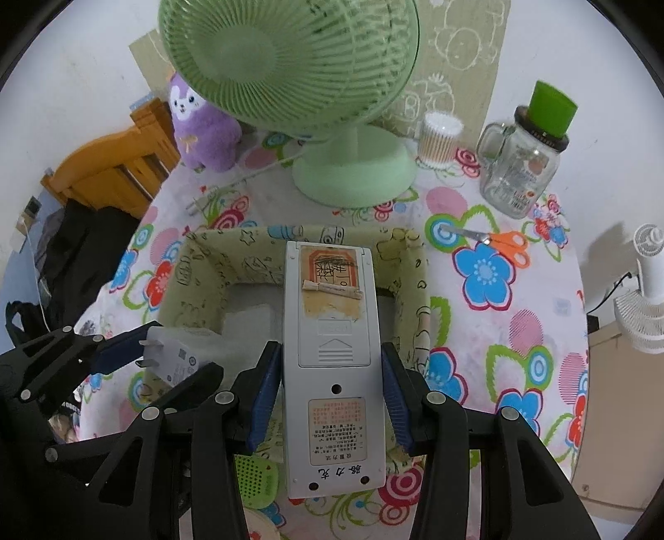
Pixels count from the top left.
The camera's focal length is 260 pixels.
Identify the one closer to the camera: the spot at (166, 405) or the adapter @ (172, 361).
The spot at (166, 405) is closer.
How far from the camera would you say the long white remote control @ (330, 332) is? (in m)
Approximately 0.108 m.
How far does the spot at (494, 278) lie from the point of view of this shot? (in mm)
The camera is 248 mm from the spot at (494, 278).
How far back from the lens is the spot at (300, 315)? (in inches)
I'd say 4.3 in.
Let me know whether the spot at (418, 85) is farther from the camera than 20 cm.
yep
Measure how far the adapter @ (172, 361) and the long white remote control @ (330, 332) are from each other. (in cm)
Roughly 9.2 cm in a straight line.
